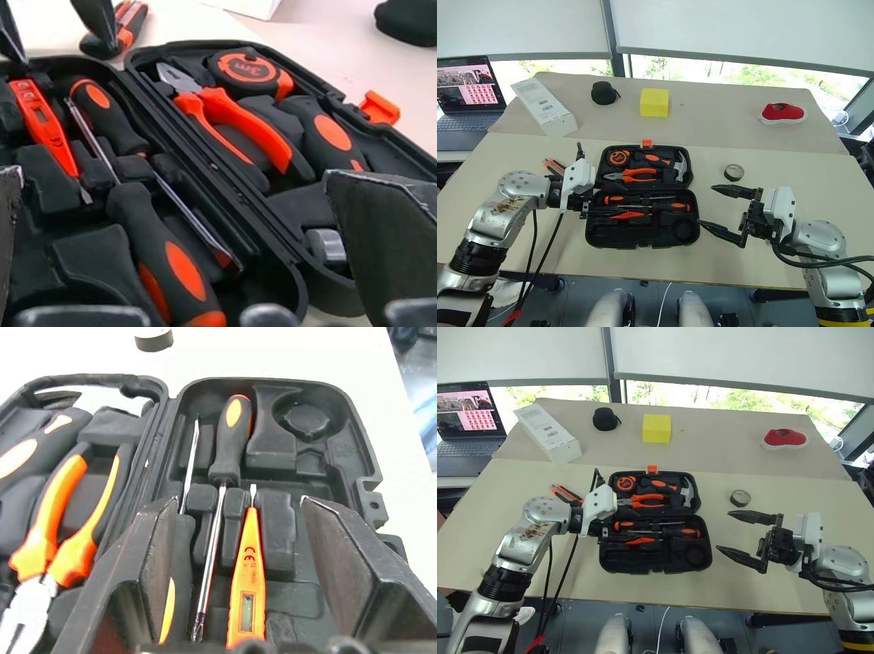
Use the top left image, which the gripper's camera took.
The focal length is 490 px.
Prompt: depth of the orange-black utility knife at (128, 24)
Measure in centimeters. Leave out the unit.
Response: 47.3

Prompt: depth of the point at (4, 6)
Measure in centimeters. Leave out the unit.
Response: 26.7

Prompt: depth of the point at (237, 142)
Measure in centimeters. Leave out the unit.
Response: 31.6

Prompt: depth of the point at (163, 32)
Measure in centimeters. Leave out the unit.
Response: 50.4

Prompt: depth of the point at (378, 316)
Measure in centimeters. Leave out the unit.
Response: 8.7

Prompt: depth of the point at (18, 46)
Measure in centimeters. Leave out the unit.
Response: 27.5

